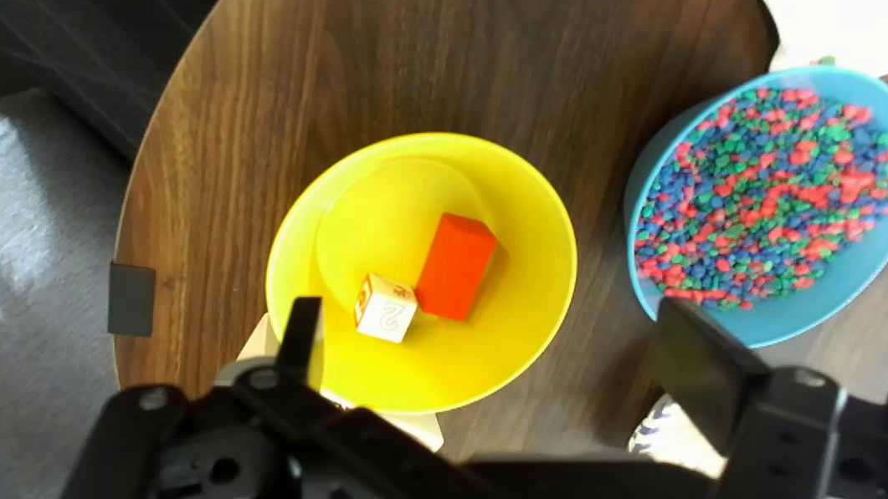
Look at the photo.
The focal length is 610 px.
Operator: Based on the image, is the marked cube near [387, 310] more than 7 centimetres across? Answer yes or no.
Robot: no
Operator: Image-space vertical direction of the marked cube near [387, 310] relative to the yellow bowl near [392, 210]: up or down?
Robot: down
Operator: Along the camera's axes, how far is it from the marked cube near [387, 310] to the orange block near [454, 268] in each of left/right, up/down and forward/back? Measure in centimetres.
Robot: right by 4.2, up by 2.6, back by 0.6
